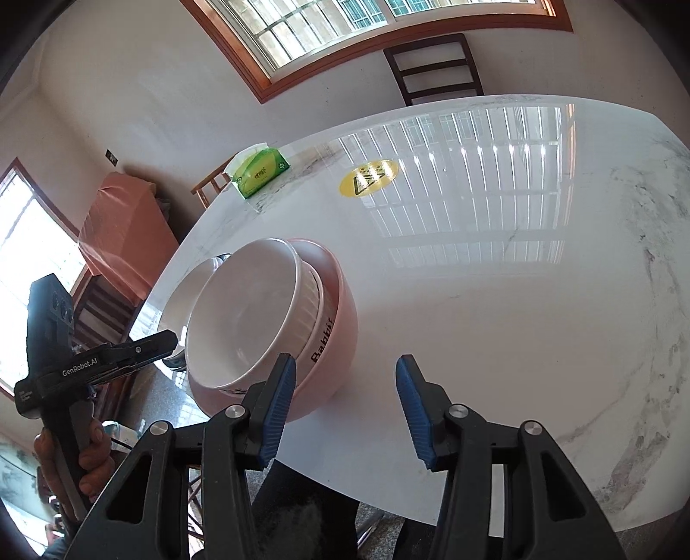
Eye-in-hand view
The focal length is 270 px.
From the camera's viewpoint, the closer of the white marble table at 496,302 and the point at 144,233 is the white marble table at 496,302.
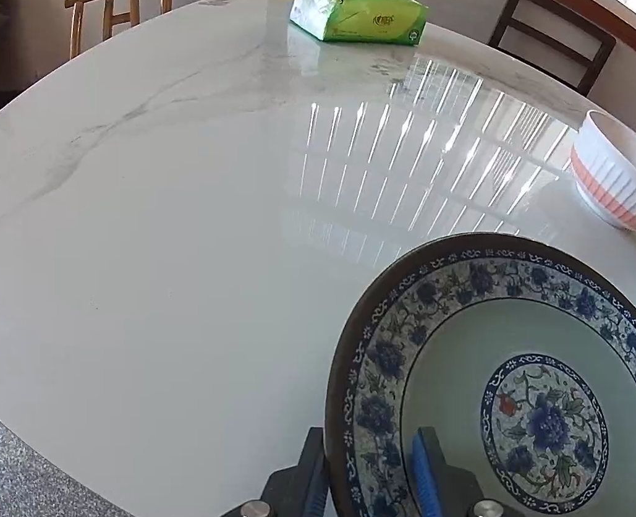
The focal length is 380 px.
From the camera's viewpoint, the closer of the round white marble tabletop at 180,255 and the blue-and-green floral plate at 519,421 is the blue-and-green floral plate.
